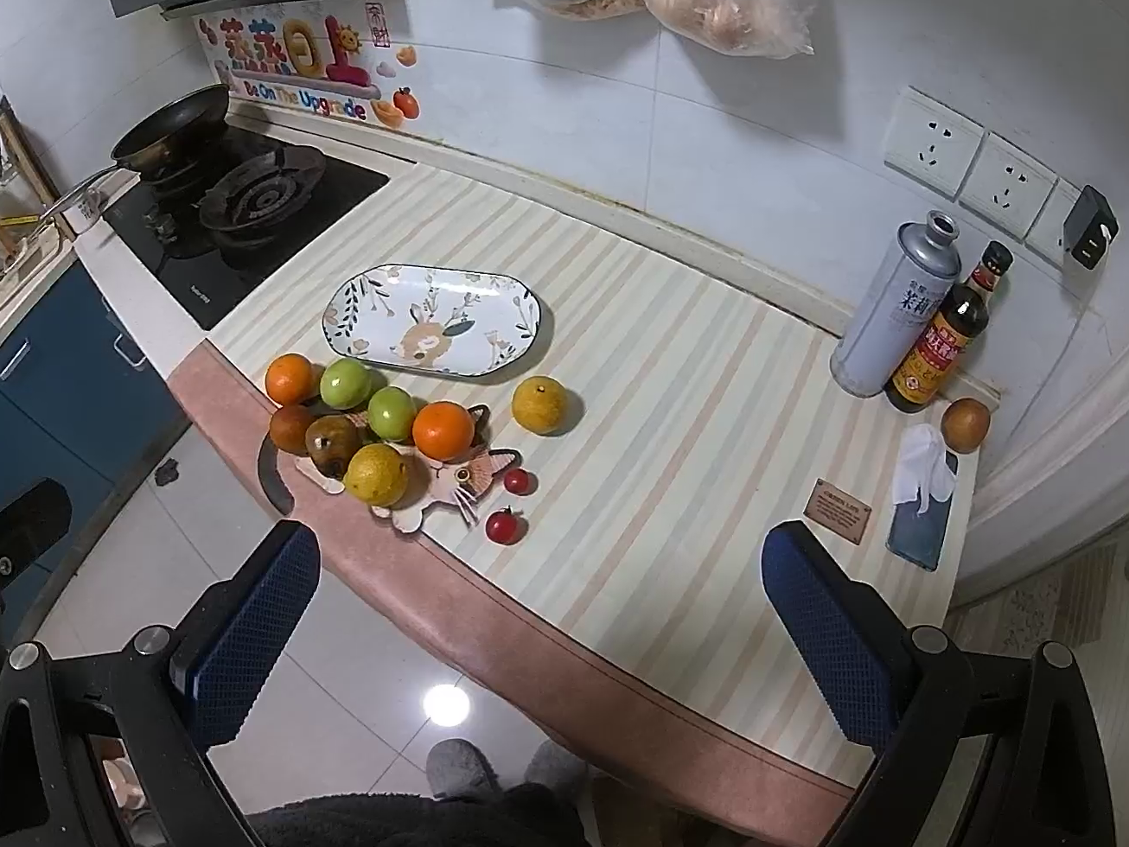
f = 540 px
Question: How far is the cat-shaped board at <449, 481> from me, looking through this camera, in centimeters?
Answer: Roughly 53.9 cm.

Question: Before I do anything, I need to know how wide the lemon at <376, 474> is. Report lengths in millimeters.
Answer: Something like 64 mm.

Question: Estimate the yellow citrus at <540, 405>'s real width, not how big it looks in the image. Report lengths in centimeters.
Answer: Roughly 5.8 cm.

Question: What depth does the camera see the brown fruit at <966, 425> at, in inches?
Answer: Estimated at 19.1 in.

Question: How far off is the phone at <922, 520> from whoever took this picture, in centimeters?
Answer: Looks like 46.5 cm.

